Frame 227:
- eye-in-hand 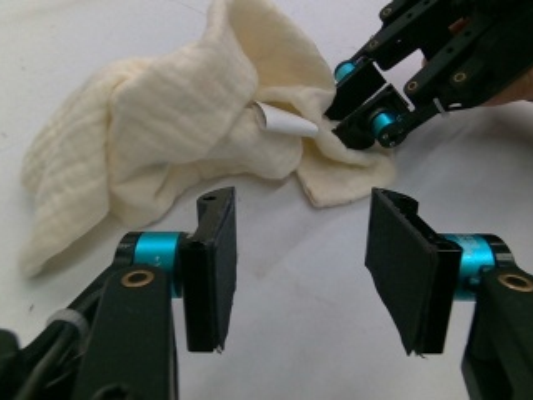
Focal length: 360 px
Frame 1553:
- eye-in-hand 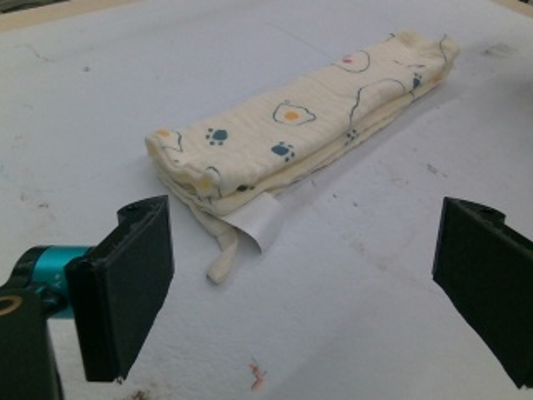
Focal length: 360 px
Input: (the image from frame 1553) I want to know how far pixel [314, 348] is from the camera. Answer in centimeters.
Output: Roughly 17.4 centimeters from the viewpoint.
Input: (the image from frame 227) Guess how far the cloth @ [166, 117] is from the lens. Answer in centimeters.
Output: 15.4 centimeters, roughly.
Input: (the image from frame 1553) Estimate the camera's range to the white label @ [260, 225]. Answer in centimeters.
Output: 20.3 centimeters, roughly.
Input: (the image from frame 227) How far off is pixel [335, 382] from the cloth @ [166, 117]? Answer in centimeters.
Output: Approximately 12.9 centimeters.
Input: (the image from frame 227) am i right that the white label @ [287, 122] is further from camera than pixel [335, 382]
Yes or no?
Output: Yes.
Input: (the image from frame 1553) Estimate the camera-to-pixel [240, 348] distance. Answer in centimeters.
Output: That's 17.0 centimeters.
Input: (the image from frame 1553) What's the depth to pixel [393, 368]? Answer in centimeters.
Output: Somewhere near 17.1 centimeters.
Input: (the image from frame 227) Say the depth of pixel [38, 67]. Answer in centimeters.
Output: I'd estimate 25.9 centimeters.
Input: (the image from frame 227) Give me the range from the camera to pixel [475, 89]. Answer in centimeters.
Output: 17.3 centimeters.
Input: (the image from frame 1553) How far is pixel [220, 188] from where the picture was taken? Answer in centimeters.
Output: Its depth is about 19.1 centimeters.
